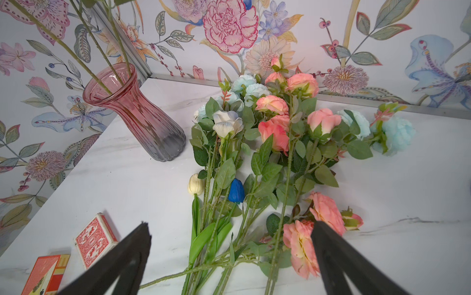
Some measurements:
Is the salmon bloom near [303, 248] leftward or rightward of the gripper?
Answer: Right
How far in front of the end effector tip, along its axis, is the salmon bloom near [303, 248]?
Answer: 9 centimeters
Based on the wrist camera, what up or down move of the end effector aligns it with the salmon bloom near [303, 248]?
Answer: Down 15 centimeters
